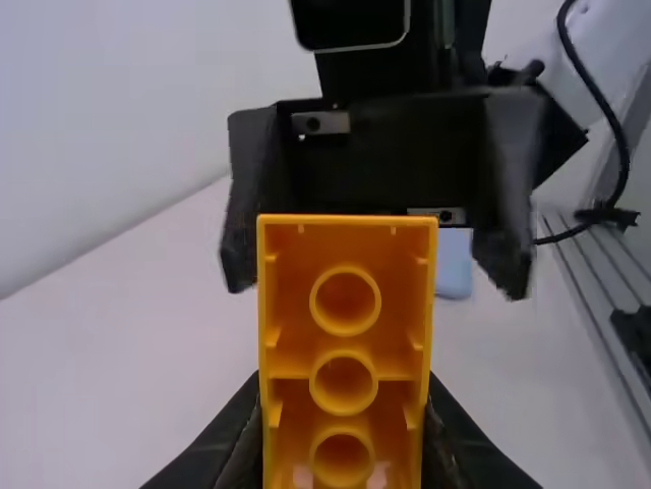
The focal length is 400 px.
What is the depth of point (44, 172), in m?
0.481
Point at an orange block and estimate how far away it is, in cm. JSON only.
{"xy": [347, 280], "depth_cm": 8.2}
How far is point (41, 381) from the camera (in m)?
0.351
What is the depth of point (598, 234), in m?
0.733
